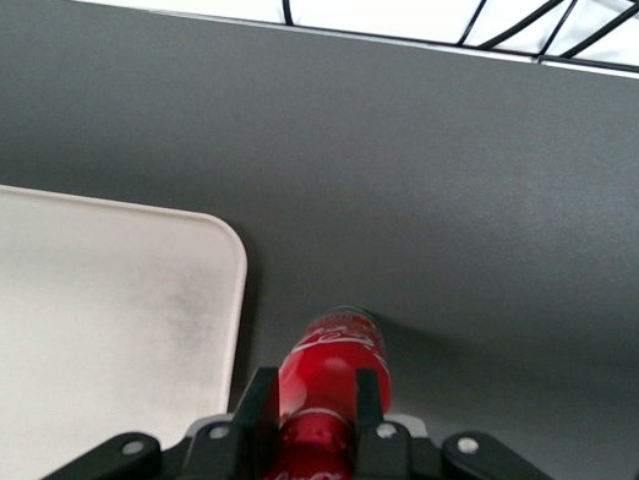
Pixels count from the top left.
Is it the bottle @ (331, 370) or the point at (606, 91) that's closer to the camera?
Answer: The bottle @ (331, 370).
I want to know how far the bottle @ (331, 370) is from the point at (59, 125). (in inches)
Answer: ~11 inches.
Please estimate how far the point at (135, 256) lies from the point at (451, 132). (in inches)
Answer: ~9 inches.
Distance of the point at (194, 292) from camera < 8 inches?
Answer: No.
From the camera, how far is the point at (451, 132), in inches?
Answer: ~12 inches.
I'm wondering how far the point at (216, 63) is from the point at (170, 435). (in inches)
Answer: ~10 inches.
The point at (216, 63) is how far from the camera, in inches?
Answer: ~13 inches.
